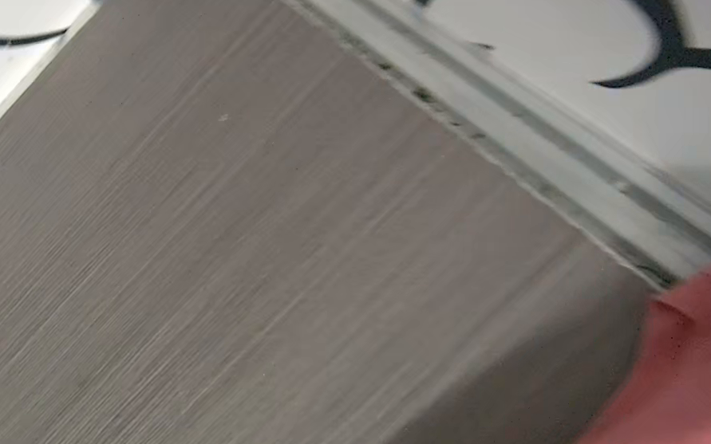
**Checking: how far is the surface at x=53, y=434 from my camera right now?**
Roughly 35.1 centimetres from the viewpoint.

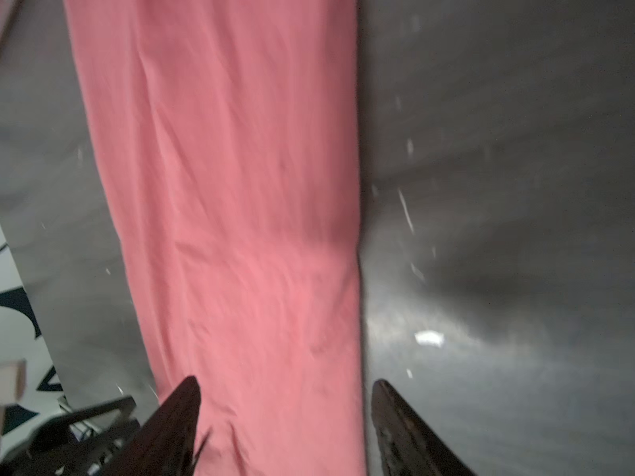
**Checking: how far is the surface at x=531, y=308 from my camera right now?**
Roughly 11.1 centimetres from the viewpoint.

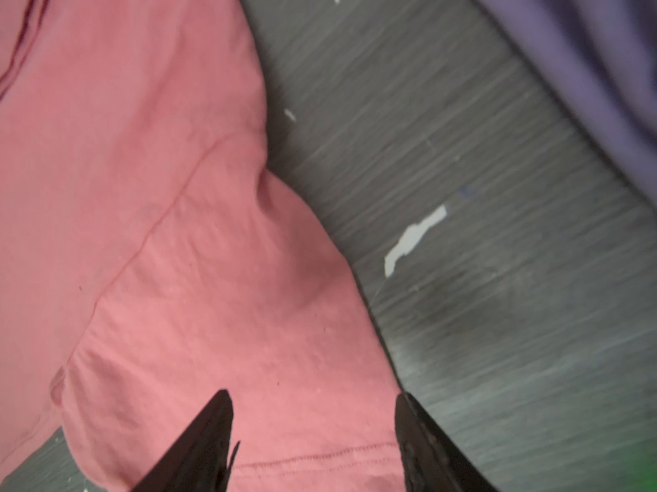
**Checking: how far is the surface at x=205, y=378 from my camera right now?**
Roughly 15.3 centimetres from the viewpoint.

